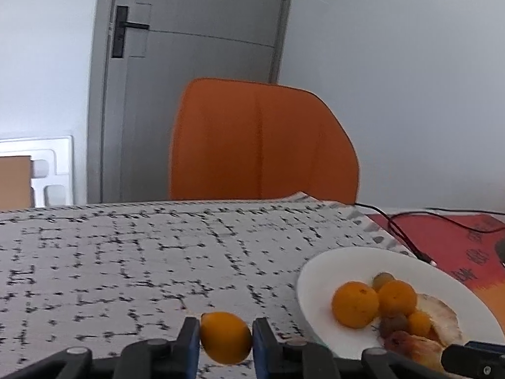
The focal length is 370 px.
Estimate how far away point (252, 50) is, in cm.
156.6
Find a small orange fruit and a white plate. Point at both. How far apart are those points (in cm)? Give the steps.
Small orange fruit: at (225, 337), depth ≈ 13.1 cm
White plate: at (323, 278), depth ≈ 32.2 cm
Gap in the image plane ≈ 8.6 cm
Depth gap = 32.2 - 13.1 = 19.1 cm
Total distance = sqrt(gap in the image plane^2 + depth gap^2) = sqrt(8.6^2 + 19.1^2) = 20.9 cm
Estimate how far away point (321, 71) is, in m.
1.353
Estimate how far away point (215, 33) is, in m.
1.467
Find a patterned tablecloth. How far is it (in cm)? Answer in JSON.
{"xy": [45, 285], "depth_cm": 29.4}
